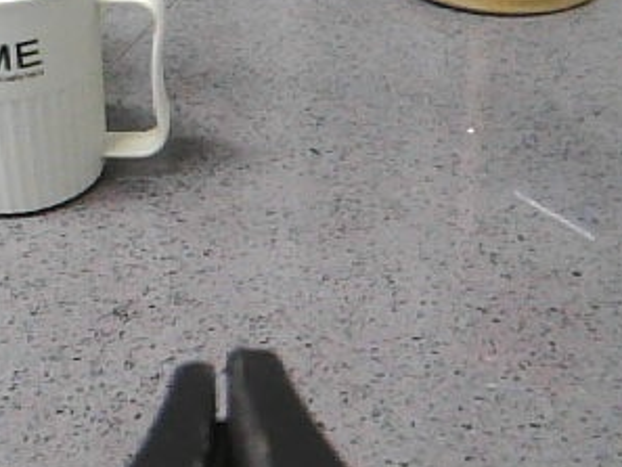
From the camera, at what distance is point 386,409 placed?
13.20 inches

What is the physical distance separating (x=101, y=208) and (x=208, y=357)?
0.098 metres

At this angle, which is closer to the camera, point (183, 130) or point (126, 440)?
point (126, 440)

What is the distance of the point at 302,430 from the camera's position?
0.097m

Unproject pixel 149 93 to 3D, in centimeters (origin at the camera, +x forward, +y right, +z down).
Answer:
(49.7, -7.9, -6.9)

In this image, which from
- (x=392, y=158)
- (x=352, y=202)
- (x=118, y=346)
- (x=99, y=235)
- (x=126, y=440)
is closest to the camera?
(x=126, y=440)

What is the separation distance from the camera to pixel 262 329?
0.362 m

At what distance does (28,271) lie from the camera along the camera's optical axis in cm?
38.2

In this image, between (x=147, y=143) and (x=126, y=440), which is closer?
(x=126, y=440)

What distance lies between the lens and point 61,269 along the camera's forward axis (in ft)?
1.256

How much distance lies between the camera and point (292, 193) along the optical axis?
431 mm

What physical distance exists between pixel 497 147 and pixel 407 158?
4.2 centimetres

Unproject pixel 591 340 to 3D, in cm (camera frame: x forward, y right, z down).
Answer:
(36.7, 9.4, 3.6)

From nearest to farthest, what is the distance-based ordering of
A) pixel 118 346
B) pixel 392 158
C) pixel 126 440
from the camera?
pixel 126 440, pixel 118 346, pixel 392 158

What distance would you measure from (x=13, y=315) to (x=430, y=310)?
148 millimetres

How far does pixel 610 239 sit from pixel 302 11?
0.241m

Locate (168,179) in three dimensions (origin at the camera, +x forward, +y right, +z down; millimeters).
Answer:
(436, -61, -23)

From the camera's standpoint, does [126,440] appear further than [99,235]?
No

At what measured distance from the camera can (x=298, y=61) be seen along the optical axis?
1.740 feet

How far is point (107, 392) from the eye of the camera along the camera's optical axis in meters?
0.334

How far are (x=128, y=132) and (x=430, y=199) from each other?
0.130m

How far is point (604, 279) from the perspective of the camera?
394 millimetres

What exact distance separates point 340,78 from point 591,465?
0.252 meters
